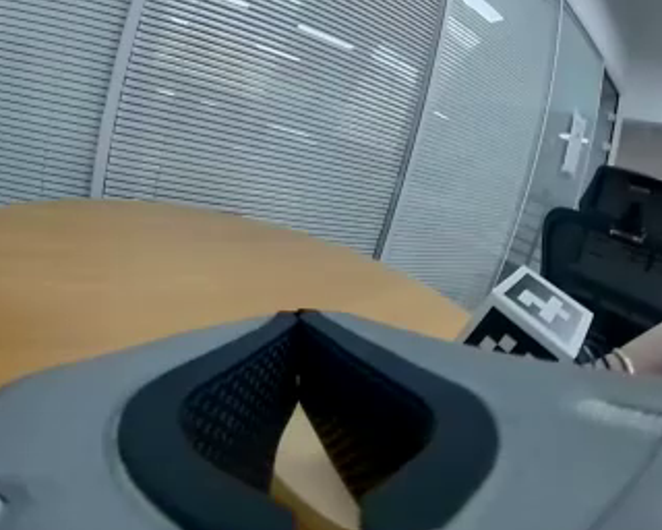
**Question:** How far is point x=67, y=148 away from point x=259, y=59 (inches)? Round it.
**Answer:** 24

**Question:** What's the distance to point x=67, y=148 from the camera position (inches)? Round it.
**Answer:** 25

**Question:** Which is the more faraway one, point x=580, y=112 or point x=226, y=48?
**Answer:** point x=580, y=112

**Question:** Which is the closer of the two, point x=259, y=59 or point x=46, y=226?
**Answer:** point x=46, y=226

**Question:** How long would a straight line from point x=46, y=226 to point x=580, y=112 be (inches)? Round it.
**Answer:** 121

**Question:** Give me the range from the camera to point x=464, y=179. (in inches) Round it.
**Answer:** 57

